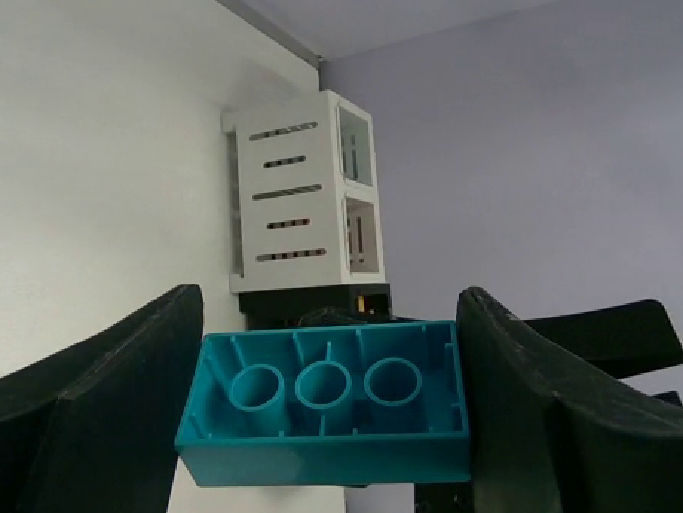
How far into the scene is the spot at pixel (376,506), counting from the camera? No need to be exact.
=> 81 cm
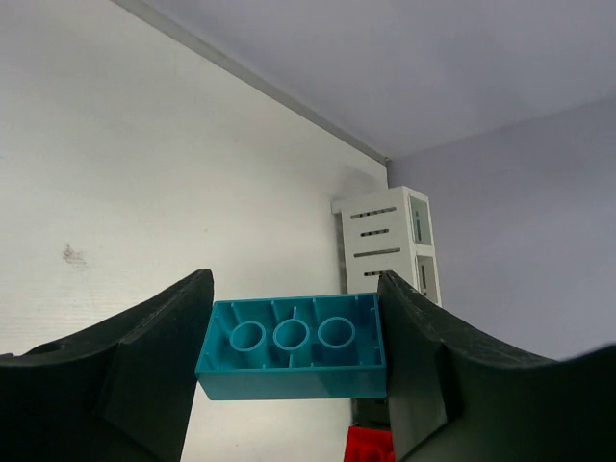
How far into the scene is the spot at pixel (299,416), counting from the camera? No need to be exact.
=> 49 cm
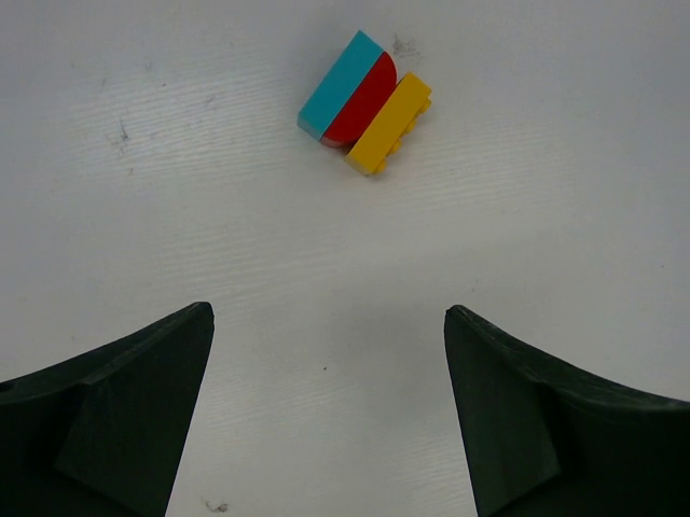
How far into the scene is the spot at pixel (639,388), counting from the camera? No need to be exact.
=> 34 cm
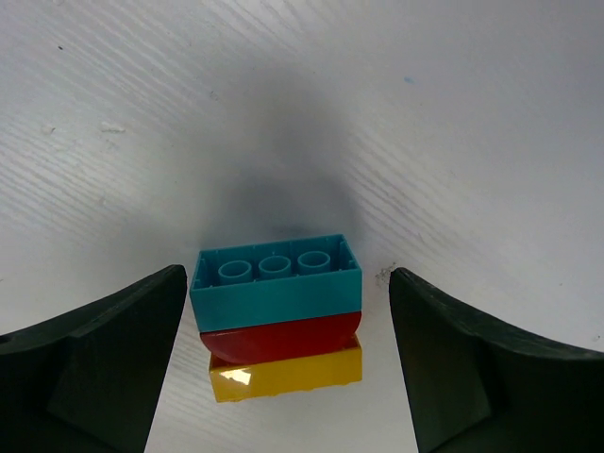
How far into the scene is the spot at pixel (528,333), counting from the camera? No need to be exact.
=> 8 cm
